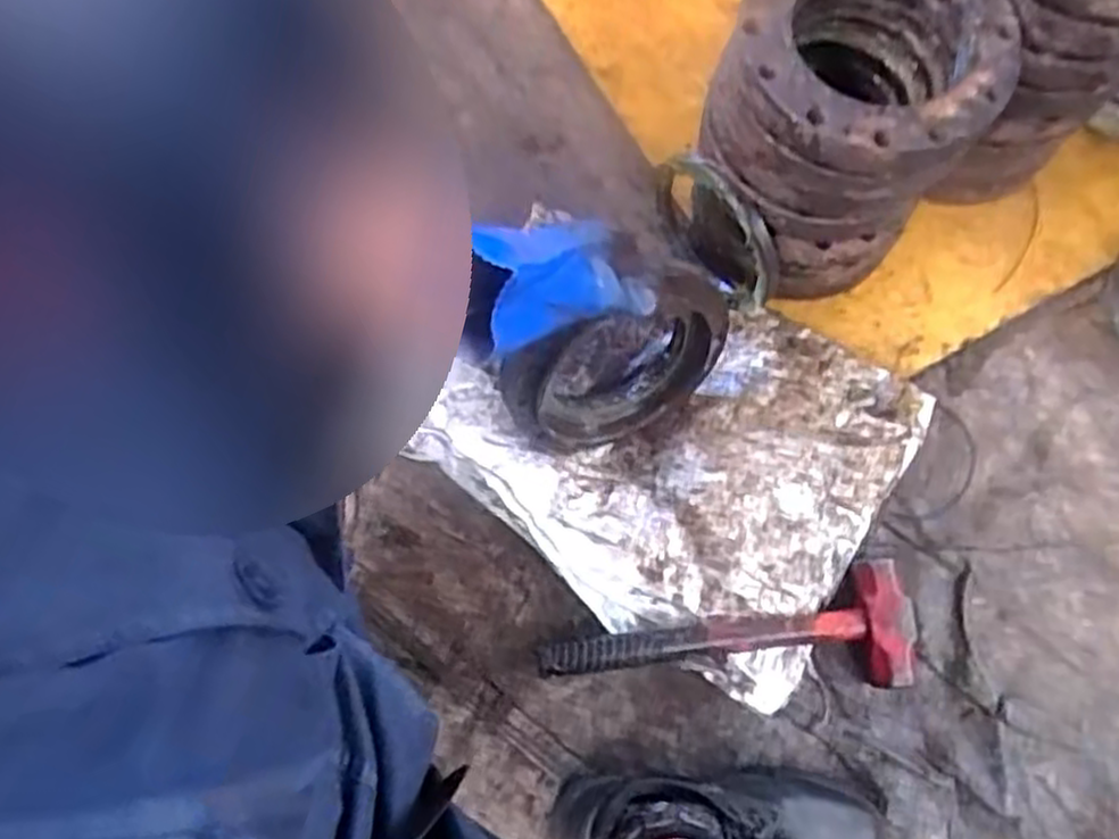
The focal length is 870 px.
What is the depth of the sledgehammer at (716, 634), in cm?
75.3
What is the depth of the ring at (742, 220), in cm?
79.0
